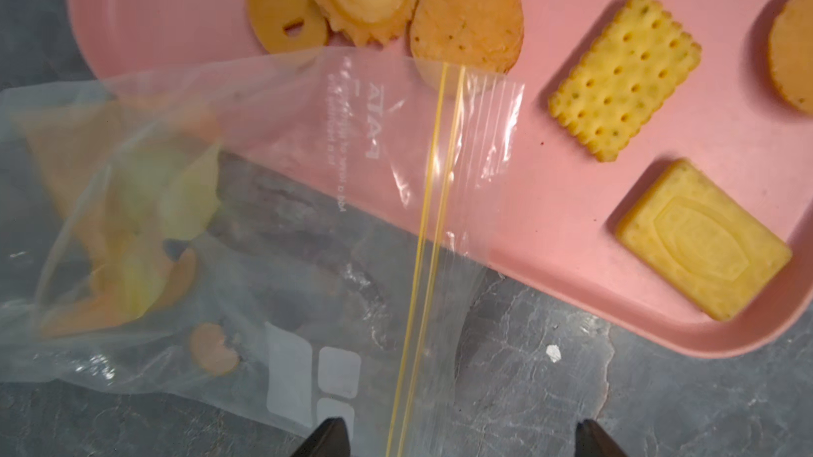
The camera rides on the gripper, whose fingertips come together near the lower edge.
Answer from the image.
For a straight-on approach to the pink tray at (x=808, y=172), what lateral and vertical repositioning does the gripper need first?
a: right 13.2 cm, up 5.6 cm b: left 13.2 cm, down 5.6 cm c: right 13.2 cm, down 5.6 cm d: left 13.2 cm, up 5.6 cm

a

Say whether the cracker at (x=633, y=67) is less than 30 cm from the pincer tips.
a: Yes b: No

a

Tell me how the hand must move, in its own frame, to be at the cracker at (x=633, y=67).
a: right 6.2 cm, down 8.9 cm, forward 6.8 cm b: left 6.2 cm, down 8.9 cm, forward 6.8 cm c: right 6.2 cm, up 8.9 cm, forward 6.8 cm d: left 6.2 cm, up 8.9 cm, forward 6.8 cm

c

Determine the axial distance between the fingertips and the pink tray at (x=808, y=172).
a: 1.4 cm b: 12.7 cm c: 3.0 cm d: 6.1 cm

d

